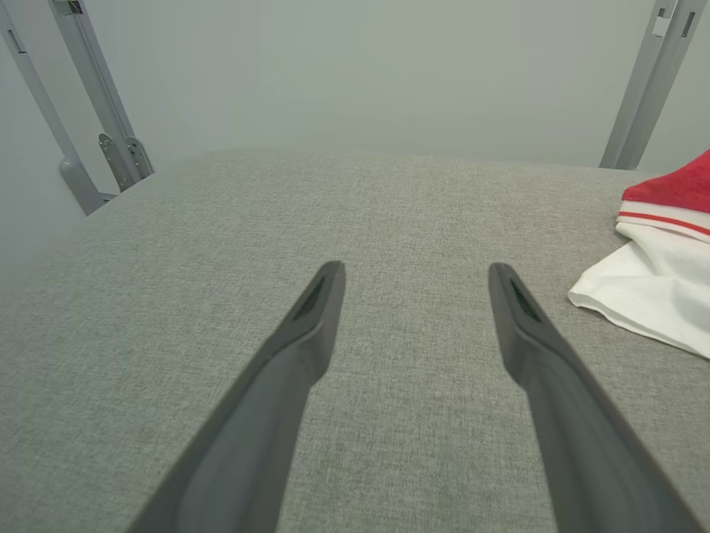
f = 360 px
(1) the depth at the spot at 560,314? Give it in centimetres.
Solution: about 19.5 centimetres
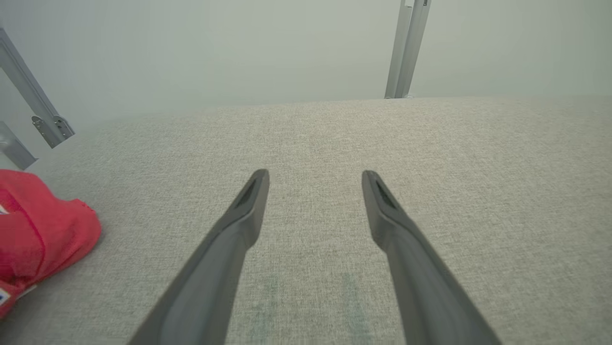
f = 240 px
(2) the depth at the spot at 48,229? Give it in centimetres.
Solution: about 14.0 centimetres
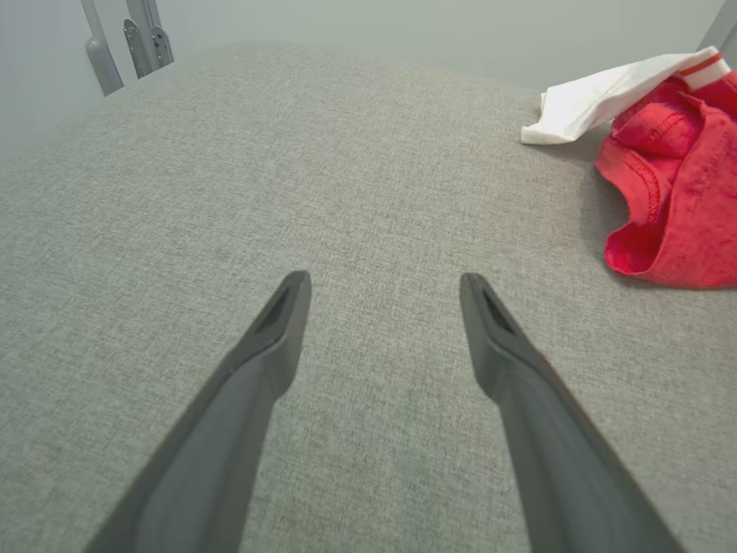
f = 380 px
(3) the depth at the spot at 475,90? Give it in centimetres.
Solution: about 33.6 centimetres
